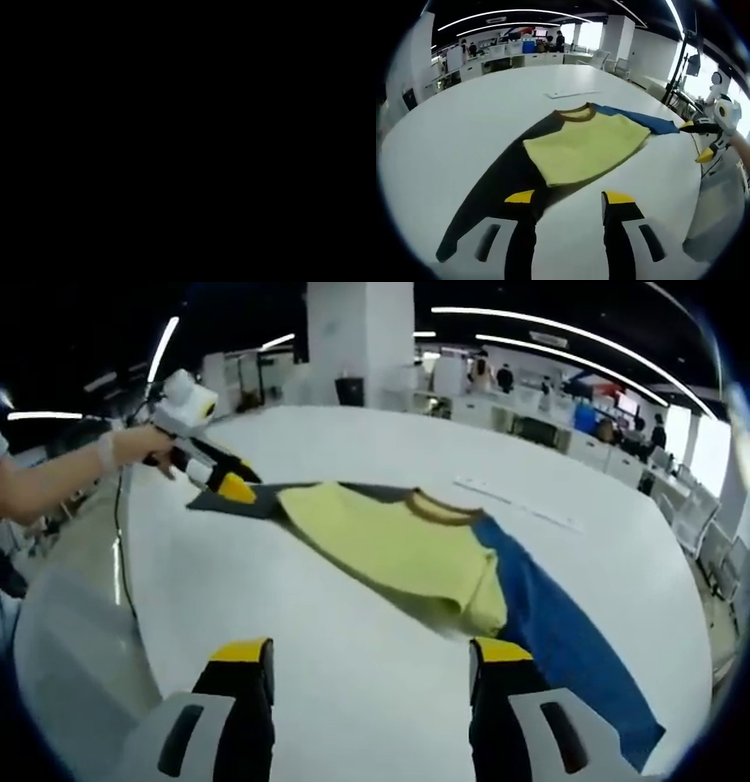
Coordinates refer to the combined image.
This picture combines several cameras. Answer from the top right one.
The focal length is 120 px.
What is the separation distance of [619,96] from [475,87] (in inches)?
29.22

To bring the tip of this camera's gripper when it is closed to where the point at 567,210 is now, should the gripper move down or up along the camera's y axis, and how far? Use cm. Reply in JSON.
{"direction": "down", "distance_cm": 5.8}

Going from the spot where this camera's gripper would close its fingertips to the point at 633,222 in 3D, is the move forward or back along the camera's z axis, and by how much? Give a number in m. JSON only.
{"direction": "back", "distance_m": 0.070}

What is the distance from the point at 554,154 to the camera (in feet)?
0.728

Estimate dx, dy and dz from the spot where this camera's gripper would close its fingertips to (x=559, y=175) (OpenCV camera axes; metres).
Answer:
(-0.011, 0.005, 0.056)

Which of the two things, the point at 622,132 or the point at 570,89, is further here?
the point at 570,89

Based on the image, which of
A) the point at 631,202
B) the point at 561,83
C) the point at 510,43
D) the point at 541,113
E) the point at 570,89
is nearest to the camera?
the point at 631,202

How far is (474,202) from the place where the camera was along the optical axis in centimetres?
13.6

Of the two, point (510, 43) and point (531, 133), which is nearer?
point (531, 133)

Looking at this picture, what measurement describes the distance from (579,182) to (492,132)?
23.2 centimetres

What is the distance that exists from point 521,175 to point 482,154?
0.348 ft

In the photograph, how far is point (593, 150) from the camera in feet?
0.852

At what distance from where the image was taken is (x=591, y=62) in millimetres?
2068

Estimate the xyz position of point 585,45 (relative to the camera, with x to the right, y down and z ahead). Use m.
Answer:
(0.918, -5.133, 5.331)

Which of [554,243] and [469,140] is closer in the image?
[554,243]

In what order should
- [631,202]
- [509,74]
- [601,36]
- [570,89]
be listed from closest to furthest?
[631,202] → [570,89] → [509,74] → [601,36]

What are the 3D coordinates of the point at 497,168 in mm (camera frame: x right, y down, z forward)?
(-131, 54, 194)

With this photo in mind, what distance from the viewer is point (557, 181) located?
0.160 metres

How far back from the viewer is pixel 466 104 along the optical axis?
13.64 inches

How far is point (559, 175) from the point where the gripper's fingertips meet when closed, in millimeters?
56

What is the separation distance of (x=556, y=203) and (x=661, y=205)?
0.211m

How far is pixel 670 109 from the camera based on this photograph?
60.5 centimetres

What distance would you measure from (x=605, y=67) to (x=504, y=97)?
340.1cm

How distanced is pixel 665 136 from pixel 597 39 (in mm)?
6659

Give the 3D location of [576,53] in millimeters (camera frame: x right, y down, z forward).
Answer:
(175, -2011, 2438)

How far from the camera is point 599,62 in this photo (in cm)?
208.7

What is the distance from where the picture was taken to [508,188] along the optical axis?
6.72 inches
